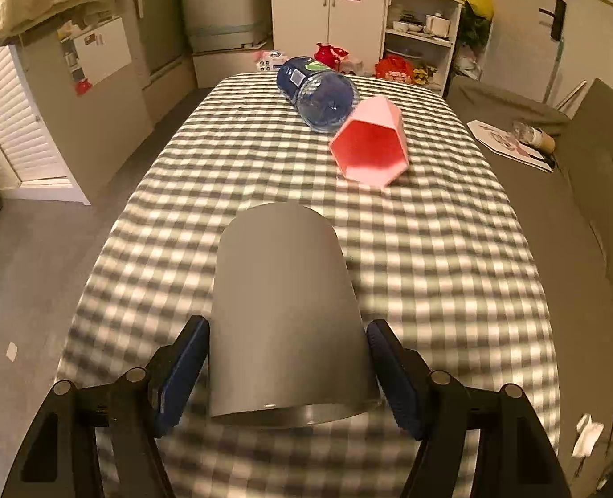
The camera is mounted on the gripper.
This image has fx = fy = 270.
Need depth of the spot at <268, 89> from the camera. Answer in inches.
Maybe 14.6 inches.

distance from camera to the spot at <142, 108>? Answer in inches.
Around 44.3 inches.

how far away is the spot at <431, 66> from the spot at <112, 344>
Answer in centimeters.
Best guess: 222.6 centimeters.

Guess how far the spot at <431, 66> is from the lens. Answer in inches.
The depth is 59.9 inches.

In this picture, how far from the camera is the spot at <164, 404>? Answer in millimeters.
Estimated at 60 millimeters.

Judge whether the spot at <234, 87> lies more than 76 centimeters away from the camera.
No.

